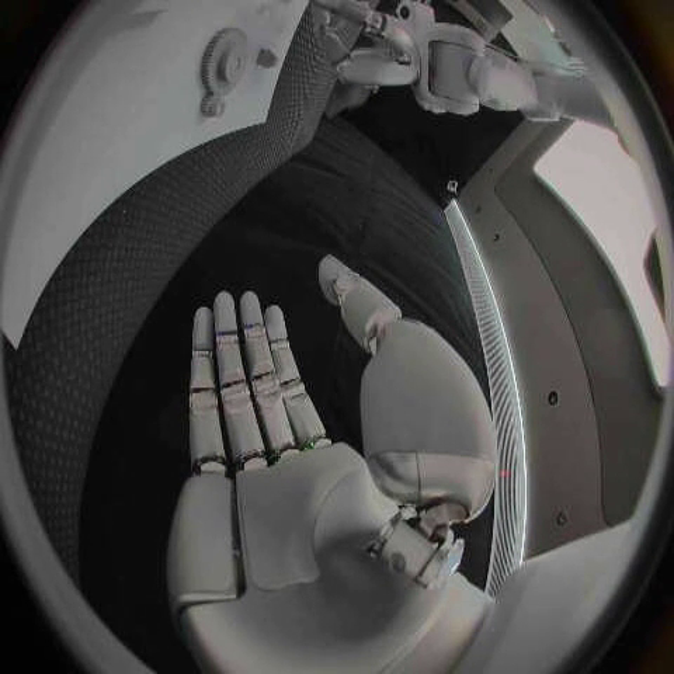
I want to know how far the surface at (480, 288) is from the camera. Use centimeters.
165.5
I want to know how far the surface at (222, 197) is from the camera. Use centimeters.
25.4
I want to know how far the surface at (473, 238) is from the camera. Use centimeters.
196.7
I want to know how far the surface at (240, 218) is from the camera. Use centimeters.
68.7
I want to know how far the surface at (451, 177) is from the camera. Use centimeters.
212.2
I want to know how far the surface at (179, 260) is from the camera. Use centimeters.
21.3
